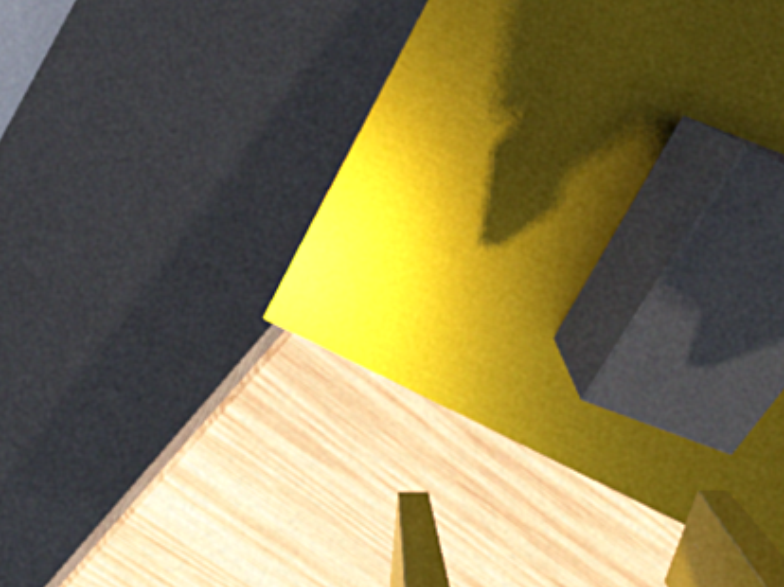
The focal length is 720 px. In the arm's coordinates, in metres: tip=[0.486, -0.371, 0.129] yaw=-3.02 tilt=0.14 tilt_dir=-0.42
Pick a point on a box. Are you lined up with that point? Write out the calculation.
Box: pixel (703, 290)
Spot straight below the gripper: (490, 323)
Offset right in the picture ≈ 0.036 m
Offset up in the picture ≈ 0.024 m
Picture right, in the arm's axes = (cos(yaw), sin(yaw)) = (cos(-3.02), sin(-3.02)) = (-0.993, -0.121)
Picture up, in the arm's axes = (-sin(yaw), cos(yaw)) = (0.121, -0.993)
Move = offset right × picture right + offset up × picture up = 0.036 × (-0.993, -0.121) + 0.024 × (0.121, -0.993) = (-0.033, -0.028) m
Goal = tip + move = (0.486, -0.371) + (-0.033, -0.028) = (0.453, -0.399) m
Length of the move = √((-0.033)² + (-0.028)²) = 0.043 m
Lined up (within 0.02 m)? 0.043 ≥ 0.02, so no
